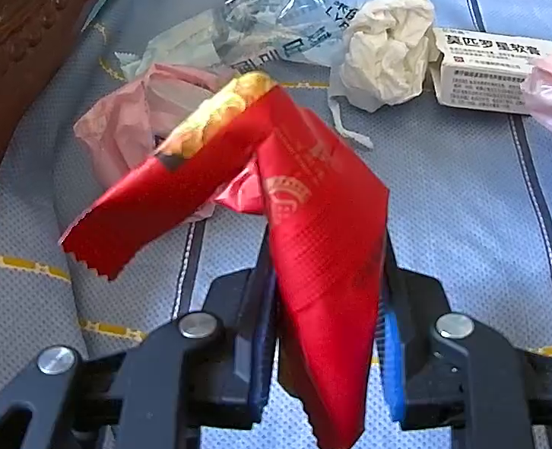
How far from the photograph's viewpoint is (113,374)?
0.255ft

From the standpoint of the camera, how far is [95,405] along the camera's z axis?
70 mm

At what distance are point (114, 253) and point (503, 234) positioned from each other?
16.9cm

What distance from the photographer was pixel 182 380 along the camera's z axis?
0.227 ft

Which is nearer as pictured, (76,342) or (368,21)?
(76,342)

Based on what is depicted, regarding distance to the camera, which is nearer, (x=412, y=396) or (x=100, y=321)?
(x=412, y=396)

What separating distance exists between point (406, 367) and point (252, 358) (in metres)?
0.025

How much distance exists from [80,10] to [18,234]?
117mm

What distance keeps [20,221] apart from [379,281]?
0.498 feet

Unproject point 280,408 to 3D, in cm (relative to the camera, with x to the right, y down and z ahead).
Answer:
(0.0, 7.0, 16.8)

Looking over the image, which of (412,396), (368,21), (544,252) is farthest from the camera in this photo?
(368,21)

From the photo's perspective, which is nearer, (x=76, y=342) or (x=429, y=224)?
(x=76, y=342)

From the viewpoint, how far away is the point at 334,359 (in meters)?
0.082

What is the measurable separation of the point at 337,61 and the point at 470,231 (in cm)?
11.3

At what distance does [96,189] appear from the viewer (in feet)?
0.741

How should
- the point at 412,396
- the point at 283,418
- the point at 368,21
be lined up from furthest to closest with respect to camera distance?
the point at 368,21
the point at 283,418
the point at 412,396

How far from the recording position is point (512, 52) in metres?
0.217

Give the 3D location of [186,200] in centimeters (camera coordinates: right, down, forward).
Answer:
(-1.7, -0.4, 8.6)

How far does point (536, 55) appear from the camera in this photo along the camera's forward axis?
21.7 centimetres

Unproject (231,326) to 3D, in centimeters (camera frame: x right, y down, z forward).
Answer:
(-0.8, 1.9, 8.3)

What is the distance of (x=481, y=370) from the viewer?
65 mm

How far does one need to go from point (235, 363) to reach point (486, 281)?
0.144m

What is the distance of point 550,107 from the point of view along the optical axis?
0.168 metres
